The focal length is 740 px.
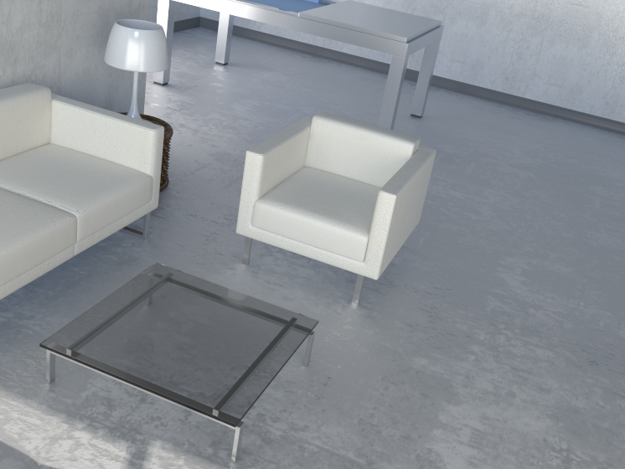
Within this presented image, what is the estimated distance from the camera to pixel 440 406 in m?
2.96

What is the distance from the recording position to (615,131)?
7.25m

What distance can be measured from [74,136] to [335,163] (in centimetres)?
134

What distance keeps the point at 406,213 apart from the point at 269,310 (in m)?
0.99

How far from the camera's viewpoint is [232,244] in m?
3.89

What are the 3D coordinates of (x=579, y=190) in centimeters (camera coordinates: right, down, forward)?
(200, -33, 554)

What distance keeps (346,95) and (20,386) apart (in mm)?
4804

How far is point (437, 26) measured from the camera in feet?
20.5

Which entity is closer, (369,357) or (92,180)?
(369,357)

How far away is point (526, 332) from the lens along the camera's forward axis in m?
3.58

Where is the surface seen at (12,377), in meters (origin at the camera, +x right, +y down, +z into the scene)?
(-1.08, 0.52, 2.72)

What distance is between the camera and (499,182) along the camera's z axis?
5410mm

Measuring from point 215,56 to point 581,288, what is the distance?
4388mm

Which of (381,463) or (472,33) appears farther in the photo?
(472,33)

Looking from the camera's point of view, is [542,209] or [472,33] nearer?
[542,209]

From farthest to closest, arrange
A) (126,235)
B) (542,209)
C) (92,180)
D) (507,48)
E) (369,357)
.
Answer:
(507,48)
(542,209)
(126,235)
(92,180)
(369,357)

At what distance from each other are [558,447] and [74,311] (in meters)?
2.02

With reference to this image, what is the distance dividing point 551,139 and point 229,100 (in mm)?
2911

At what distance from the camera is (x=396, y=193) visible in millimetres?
3306

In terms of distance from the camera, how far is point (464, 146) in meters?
6.05

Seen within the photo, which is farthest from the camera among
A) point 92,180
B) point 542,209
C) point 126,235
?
point 542,209

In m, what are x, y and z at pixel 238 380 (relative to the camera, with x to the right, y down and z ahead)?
(-0.26, 0.51, 2.60)

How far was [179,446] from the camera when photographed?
2541 millimetres
